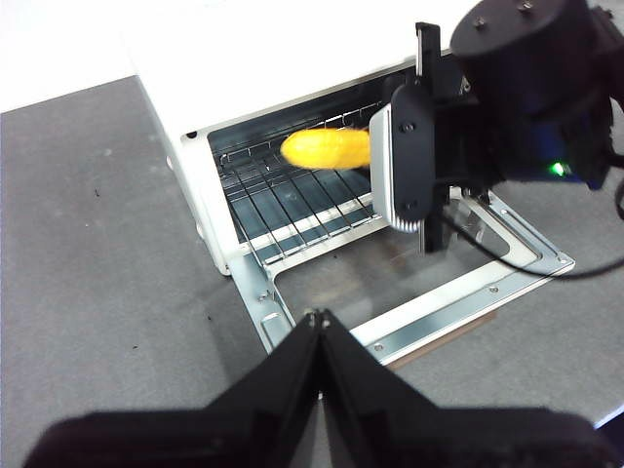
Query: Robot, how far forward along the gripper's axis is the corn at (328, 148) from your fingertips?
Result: 22.6 centimeters
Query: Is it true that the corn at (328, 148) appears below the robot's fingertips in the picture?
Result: no
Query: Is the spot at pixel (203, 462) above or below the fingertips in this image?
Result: below
